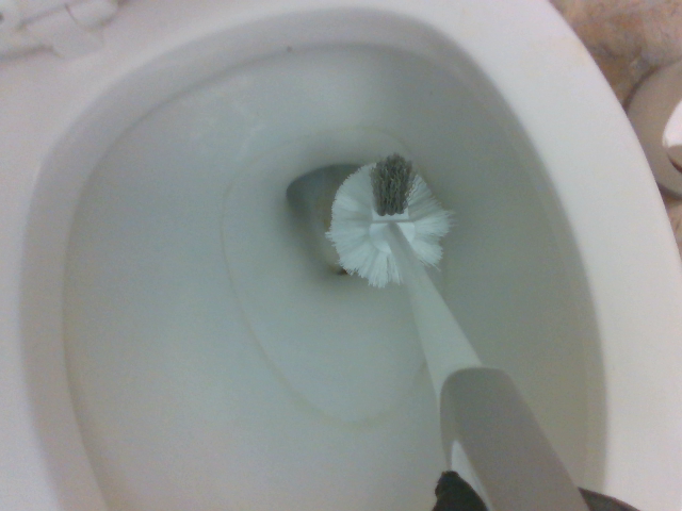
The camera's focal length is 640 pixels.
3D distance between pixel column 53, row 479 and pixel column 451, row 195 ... 285 millimetres.
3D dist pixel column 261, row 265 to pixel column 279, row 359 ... 78 millimetres.
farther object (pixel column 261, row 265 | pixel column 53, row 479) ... Pixel column 261, row 265.
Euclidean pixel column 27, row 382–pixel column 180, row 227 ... 159 millimetres.
